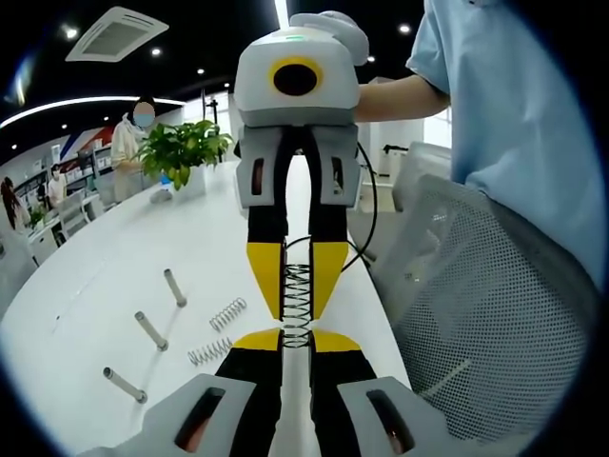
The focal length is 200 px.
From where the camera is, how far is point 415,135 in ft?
11.42

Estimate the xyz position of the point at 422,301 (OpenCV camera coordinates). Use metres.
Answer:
(0.154, 0.081, 0.208)

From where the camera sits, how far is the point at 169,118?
4050mm

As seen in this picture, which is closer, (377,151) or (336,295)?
(336,295)

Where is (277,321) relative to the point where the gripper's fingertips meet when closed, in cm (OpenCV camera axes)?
(-2.9, 4.0, 10.2)

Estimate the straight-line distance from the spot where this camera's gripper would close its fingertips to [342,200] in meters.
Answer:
0.08

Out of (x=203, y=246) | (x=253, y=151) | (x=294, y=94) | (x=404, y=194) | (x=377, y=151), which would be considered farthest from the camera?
(x=377, y=151)

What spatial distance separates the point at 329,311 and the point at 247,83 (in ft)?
0.77

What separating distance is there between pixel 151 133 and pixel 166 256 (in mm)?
554

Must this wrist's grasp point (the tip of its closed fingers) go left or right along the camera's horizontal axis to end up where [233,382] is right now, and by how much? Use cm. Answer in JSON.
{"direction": "left", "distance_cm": 2.6}

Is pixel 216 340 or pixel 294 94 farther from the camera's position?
pixel 216 340

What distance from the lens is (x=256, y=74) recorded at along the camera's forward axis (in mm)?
78

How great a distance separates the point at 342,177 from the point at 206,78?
544.1 centimetres

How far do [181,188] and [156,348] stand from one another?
0.65 meters

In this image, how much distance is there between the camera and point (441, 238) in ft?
0.65

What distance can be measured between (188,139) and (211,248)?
1.539 feet

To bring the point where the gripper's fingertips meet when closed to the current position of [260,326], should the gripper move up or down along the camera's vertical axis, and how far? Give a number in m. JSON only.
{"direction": "down", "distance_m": 0.044}

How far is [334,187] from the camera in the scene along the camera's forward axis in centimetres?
11.9

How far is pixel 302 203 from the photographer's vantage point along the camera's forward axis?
57.2 centimetres

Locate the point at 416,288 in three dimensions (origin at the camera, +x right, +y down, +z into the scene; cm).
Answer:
(15.0, 6.7, 22.0)

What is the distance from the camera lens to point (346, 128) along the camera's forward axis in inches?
4.86

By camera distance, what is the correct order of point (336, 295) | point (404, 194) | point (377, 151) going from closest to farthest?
1. point (336, 295)
2. point (404, 194)
3. point (377, 151)

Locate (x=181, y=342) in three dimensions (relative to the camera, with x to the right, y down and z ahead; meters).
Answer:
(-0.138, 0.124, 0.183)

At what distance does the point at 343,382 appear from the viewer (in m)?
0.06

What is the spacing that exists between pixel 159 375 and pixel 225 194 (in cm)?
65.4

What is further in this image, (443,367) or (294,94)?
(443,367)

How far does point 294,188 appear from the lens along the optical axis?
0.72 metres
